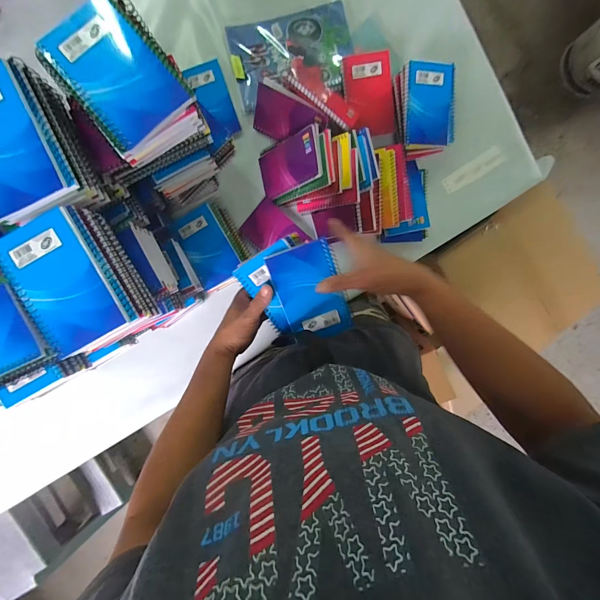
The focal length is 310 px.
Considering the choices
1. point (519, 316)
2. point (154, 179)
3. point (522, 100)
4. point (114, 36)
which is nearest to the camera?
point (114, 36)

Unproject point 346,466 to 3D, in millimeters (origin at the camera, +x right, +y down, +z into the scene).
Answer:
(31, 110, 204)

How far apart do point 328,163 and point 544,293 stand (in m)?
0.57

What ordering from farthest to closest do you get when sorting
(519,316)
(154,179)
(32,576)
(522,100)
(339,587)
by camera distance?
1. (522,100)
2. (32,576)
3. (519,316)
4. (154,179)
5. (339,587)

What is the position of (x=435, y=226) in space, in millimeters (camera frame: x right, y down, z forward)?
(270, -146, 614)

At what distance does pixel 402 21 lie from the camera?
0.56m

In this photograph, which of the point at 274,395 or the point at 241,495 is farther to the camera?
the point at 274,395

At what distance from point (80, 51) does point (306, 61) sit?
387 millimetres

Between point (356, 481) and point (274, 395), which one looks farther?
point (274, 395)

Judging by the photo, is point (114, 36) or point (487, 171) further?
point (487, 171)

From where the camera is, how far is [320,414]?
25.9cm

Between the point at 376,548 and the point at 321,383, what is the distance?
0.16 meters

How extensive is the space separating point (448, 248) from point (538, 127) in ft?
4.58

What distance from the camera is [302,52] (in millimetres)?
550

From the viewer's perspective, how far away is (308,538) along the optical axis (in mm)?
186

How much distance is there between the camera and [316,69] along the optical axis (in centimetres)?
54.7

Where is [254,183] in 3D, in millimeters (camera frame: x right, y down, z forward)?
(-85, -218, 575)

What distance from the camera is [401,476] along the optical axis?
0.19 meters

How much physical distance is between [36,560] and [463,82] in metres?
1.86

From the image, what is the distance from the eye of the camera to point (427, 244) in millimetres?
618

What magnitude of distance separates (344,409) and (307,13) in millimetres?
675

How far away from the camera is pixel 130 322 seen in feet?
1.03

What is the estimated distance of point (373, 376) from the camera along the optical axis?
0.30m
